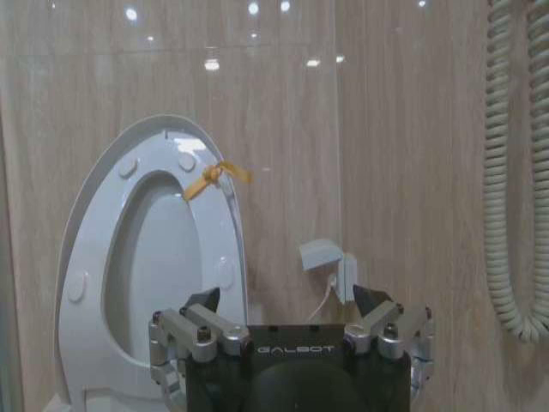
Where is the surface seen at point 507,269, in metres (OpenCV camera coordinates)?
(0.248, 0.048, 0.296)

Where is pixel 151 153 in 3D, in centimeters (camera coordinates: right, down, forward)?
(-28.8, -9.7, 63.0)

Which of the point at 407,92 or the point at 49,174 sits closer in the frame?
the point at 407,92

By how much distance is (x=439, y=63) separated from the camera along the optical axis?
0.40 meters

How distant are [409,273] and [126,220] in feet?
1.94

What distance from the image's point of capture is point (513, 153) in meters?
0.28

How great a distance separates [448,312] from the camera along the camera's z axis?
1.293 ft

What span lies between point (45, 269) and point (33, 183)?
0.679 ft

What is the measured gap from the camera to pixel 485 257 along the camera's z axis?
32.4 cm

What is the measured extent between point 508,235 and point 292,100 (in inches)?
27.86

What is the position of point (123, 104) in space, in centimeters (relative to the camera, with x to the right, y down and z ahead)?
(-49.5, -25.3, 88.1)

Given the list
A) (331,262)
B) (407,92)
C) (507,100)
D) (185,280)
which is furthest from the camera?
(331,262)

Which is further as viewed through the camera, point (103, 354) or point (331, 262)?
point (331, 262)

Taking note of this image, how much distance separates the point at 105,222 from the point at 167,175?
0.491 ft

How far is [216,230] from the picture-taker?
58.0 centimetres

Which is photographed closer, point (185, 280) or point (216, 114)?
point (185, 280)

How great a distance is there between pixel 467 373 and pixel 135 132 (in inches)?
28.44

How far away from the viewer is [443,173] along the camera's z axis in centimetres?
39.9

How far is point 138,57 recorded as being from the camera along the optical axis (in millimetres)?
880

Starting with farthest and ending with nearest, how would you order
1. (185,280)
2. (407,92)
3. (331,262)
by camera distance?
(331,262) > (185,280) > (407,92)

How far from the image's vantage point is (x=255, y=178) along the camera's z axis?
90.7cm

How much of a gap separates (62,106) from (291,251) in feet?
2.67

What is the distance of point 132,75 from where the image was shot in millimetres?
881
